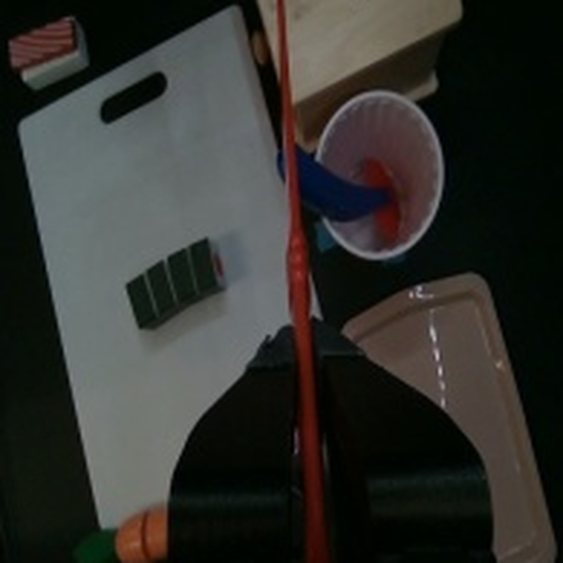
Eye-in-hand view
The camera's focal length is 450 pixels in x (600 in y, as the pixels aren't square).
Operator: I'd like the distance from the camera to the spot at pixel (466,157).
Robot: 45.9 centimetres
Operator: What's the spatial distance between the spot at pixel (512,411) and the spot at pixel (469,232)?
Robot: 13.6 centimetres
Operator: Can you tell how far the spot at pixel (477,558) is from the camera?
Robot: 7.0 centimetres
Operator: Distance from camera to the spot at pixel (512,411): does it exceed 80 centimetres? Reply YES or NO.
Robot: NO
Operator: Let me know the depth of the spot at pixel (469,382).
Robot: 43.9 centimetres
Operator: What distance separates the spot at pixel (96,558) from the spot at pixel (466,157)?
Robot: 48.0 centimetres
